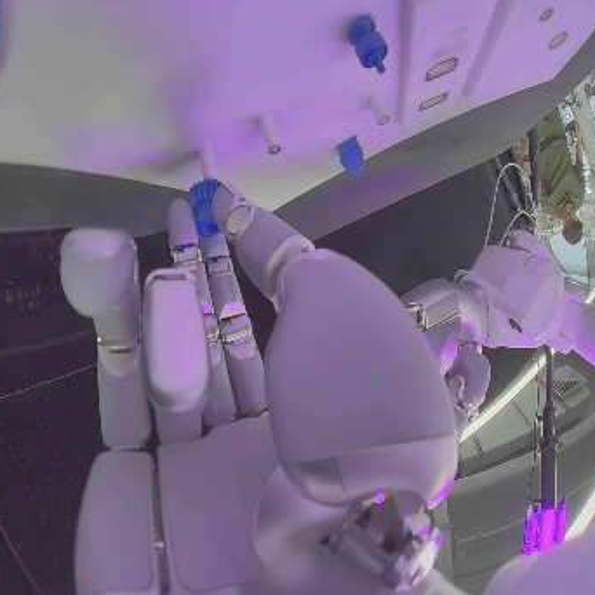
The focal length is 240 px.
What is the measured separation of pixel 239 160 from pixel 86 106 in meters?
0.107

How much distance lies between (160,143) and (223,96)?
40 millimetres

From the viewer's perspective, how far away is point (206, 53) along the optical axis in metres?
0.065

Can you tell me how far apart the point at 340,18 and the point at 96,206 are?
6.65 inches

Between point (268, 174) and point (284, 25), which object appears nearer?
point (284, 25)

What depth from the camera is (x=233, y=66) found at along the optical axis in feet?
0.254

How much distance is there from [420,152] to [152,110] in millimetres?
315

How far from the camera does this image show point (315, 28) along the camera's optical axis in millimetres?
72

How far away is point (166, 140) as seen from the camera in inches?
3.88

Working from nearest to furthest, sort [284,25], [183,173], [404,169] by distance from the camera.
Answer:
[284,25] → [183,173] → [404,169]

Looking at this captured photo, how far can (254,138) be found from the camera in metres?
0.134

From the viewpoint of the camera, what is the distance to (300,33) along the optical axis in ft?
0.238

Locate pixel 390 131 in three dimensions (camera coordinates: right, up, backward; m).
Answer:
(0.089, 0.121, -0.187)

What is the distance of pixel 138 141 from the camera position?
0.089 metres

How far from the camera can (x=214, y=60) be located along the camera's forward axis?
70 mm

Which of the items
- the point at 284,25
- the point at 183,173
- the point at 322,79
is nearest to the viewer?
the point at 284,25

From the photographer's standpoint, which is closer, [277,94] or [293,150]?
[277,94]

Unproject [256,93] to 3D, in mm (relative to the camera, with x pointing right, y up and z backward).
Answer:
(-19, 82, -98)

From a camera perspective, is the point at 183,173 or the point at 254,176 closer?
the point at 183,173

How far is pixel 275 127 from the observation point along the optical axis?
13.2 cm

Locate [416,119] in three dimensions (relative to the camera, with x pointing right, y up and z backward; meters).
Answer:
(0.102, 0.117, -0.159)

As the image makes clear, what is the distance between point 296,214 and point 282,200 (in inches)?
3.40

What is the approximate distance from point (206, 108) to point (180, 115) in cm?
1.3
